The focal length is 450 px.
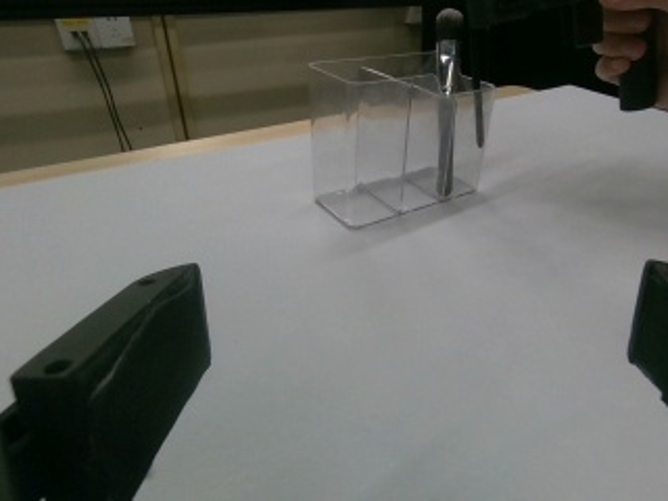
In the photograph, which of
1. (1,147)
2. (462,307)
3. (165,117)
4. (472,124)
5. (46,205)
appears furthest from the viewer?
(165,117)

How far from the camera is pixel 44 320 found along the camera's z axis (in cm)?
25.0

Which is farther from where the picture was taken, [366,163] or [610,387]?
[366,163]

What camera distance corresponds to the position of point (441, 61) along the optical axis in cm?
34.3

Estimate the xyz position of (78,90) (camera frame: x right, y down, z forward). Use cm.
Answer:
(-69.6, -43.9, 130.2)

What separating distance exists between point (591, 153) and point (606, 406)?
1.065 ft

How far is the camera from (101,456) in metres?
0.060

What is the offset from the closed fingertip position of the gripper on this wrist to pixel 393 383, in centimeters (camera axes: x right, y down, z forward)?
(0.8, 5.4, 9.6)

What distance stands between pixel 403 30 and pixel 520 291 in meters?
1.679

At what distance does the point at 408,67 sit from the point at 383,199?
4.32 inches

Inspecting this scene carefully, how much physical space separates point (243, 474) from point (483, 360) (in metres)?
0.120

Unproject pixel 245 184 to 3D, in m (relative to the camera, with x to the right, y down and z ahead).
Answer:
(-0.071, -0.054, 0.378)

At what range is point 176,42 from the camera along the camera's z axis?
135.3cm

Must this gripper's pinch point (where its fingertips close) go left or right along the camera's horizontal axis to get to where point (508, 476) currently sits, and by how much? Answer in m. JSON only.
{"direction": "right", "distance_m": 0.047}

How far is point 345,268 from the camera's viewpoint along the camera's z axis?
282mm

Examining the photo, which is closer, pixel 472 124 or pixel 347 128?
pixel 347 128

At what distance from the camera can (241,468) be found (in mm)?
177

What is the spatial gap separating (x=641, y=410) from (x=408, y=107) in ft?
0.692

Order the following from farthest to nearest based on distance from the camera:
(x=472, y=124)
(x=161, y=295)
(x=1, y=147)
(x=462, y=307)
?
(x=1, y=147) > (x=472, y=124) > (x=462, y=307) > (x=161, y=295)

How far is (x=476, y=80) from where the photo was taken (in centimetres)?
33.2

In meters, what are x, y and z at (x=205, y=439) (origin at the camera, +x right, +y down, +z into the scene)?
(-0.051, 0.076, 0.187)

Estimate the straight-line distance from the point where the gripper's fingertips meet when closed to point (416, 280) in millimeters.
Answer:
161

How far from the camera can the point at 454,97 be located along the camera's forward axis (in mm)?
302

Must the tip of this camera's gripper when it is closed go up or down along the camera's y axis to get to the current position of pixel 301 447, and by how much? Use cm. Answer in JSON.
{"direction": "down", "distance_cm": 7.1}

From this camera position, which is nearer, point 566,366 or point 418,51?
point 566,366

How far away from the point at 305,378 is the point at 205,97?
1423 millimetres

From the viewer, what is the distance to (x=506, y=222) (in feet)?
1.070
